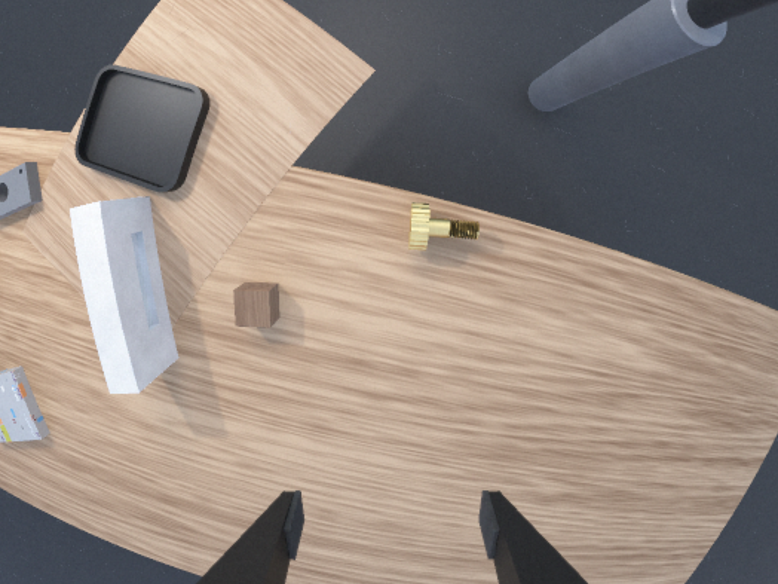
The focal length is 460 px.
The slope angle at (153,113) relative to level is 0 degrees.
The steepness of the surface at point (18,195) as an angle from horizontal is 0 degrees.
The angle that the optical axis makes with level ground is 77 degrees.
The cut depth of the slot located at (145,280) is 1.0 cm.
